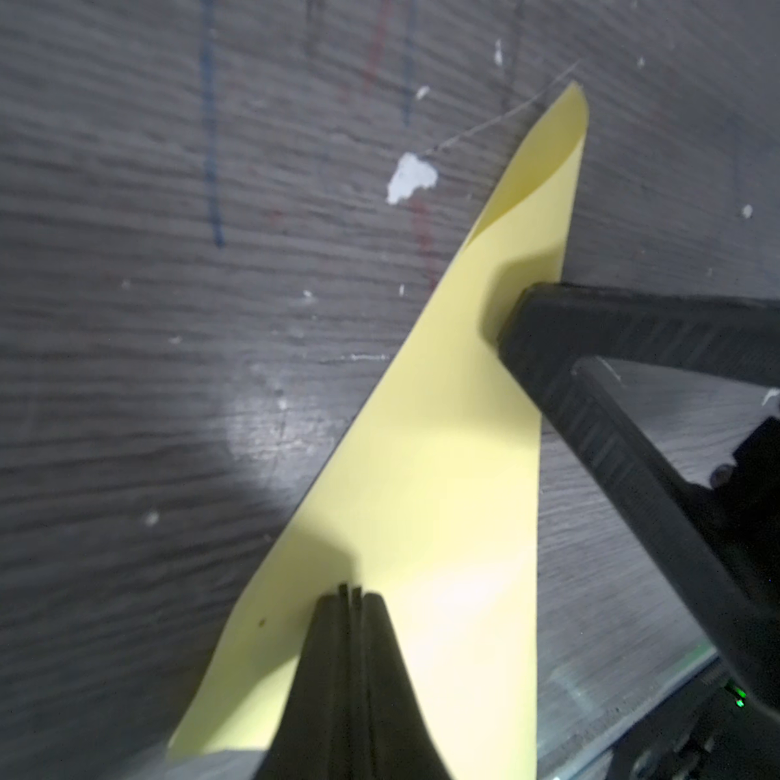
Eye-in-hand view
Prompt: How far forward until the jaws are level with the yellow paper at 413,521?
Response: 0.4 in ahead.

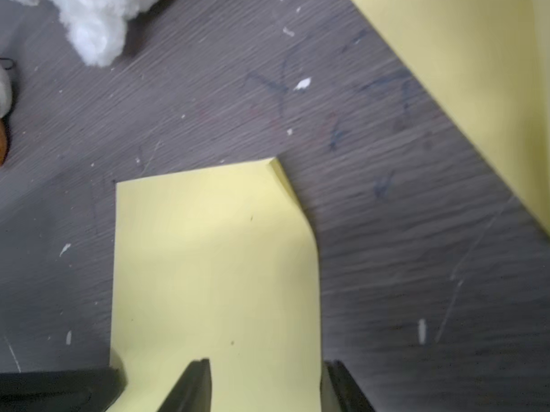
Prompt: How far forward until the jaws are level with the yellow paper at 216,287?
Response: 2.5 in ahead.

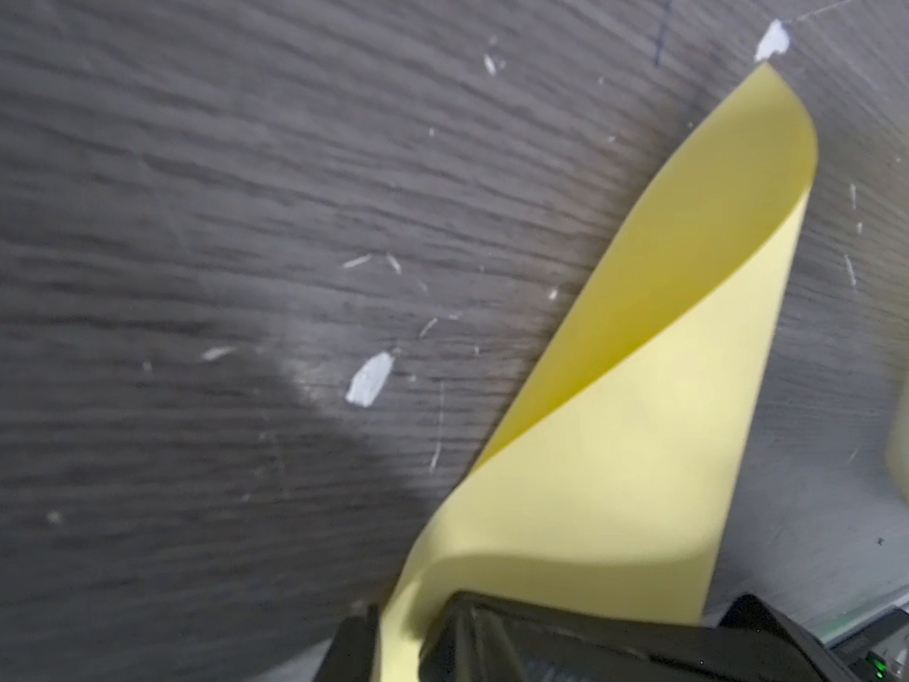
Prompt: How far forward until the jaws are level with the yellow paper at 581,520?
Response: 0.7 in ahead.

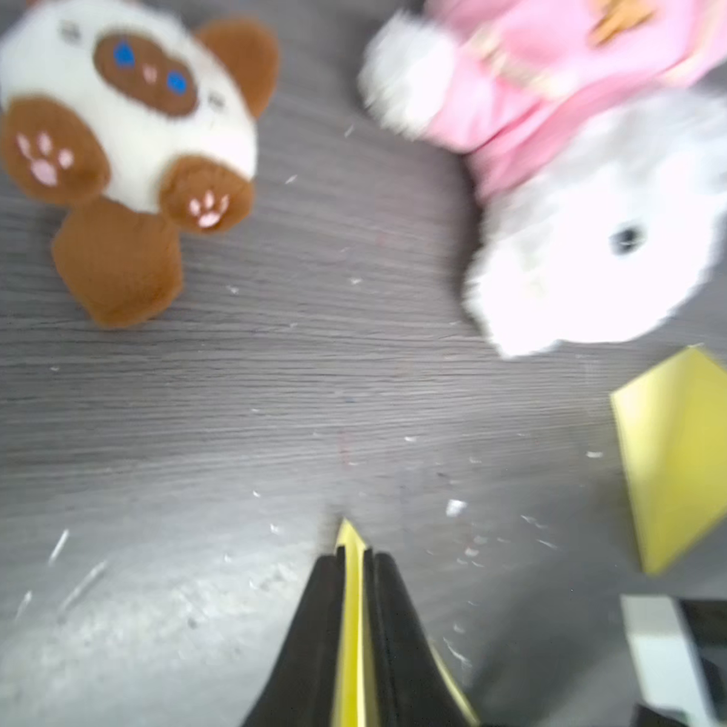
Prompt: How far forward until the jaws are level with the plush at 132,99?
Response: 3.1 in ahead.

